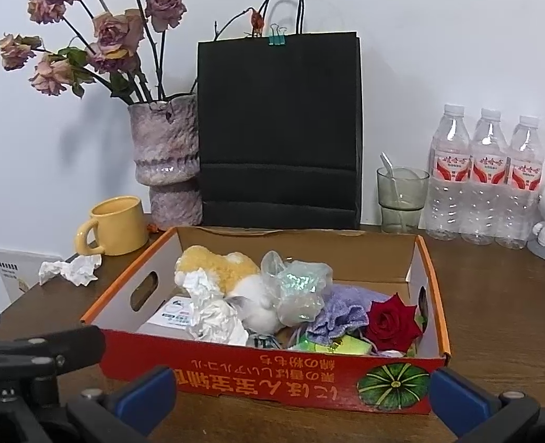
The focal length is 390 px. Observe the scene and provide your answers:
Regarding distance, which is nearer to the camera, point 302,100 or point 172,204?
point 302,100

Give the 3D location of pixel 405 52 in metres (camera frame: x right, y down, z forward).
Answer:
(0.207, -0.281, 0.565)

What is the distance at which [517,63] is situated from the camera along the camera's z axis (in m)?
0.502

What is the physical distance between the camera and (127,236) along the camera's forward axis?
624mm

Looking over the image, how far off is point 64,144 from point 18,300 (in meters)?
0.477

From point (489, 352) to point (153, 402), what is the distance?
371 millimetres

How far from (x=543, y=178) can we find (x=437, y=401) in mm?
613

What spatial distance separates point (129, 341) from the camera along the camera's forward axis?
0.317m

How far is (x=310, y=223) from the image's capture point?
0.602 m

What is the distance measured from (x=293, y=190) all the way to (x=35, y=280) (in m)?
0.973

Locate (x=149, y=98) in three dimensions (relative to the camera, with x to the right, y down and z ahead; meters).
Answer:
(-0.210, -0.213, 0.617)

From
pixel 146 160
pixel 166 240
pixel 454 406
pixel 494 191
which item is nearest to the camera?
pixel 454 406

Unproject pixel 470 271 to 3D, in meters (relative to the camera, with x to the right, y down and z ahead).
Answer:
(0.287, 0.066, 0.511)

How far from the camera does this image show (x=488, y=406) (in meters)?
0.082

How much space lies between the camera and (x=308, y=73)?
0.527 meters

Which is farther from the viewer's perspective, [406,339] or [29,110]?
[29,110]

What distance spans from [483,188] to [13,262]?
4.411 ft

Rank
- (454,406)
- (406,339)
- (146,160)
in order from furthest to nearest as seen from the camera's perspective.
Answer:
1. (146,160)
2. (406,339)
3. (454,406)

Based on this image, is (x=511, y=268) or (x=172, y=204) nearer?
(x=511, y=268)

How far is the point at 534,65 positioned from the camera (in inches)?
19.37

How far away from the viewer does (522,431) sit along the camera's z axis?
0.203 ft

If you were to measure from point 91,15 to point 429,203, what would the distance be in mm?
782

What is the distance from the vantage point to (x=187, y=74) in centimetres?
69.5
